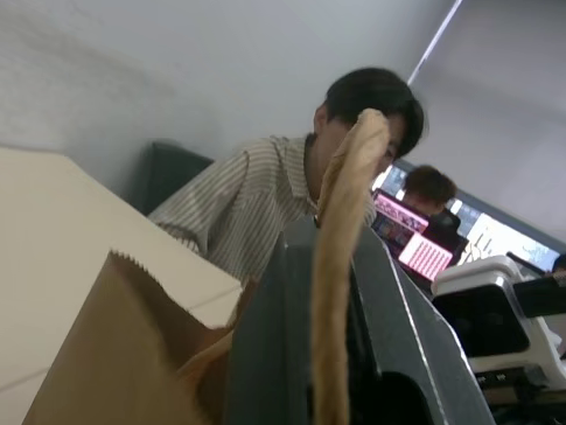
[INFO] camera range to the spot at (434,293): 0.257 metres.
[INFO] shallower of the spot at (12,85) and the spot at (526,354): The spot at (526,354).
[INFO] distance camera to the spot at (5,13): 0.656 metres.
[INFO] the spot at (270,217) depth: 0.965 metres.
[INFO] camera-to-spot at (30,4) distance: 0.679 metres.
